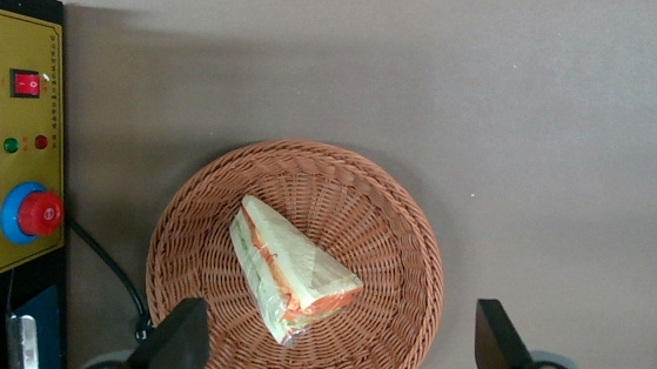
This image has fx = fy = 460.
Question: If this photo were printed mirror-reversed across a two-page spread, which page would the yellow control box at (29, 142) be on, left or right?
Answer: right

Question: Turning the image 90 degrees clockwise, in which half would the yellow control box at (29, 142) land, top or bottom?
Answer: top

